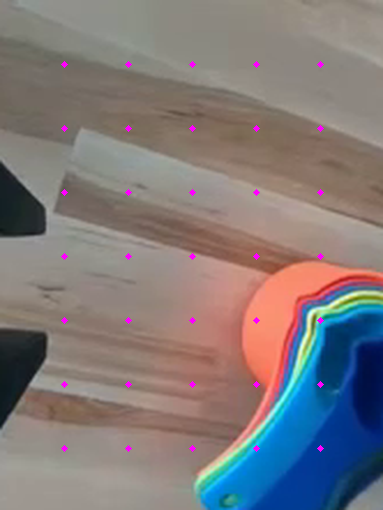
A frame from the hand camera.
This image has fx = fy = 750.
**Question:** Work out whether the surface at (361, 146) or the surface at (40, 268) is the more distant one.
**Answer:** The surface at (361, 146).

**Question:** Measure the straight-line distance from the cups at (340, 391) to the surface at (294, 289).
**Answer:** 5.7 centimetres.

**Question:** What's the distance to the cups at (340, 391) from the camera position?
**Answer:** 36.3 centimetres.

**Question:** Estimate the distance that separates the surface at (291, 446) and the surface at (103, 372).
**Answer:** 10.3 centimetres.

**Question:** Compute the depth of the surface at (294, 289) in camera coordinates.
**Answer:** 39.0 centimetres.

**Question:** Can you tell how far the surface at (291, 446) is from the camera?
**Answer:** 37.0 centimetres.

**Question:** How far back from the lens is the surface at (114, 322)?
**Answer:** 39.1 centimetres.

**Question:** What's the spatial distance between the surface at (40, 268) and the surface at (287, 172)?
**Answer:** 14.7 centimetres.

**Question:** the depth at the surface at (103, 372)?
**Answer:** 39.4 centimetres.

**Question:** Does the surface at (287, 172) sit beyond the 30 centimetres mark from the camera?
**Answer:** Yes.

